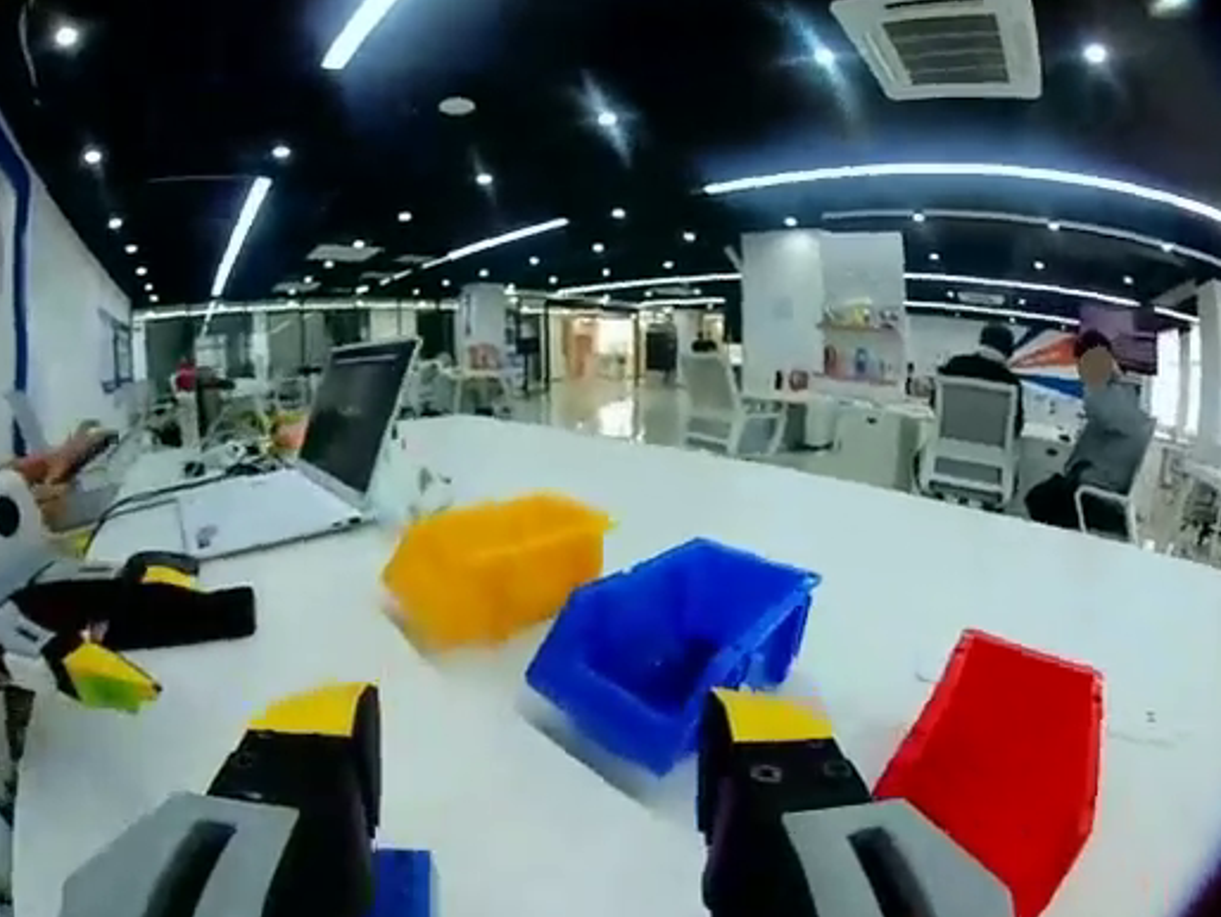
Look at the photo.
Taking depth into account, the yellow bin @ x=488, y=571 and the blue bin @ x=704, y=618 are 16.8 cm apart.
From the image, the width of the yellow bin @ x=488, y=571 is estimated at 18.2 cm.
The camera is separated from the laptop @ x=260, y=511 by 63.8 cm.
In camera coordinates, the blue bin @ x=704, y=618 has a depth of 35.3 cm.
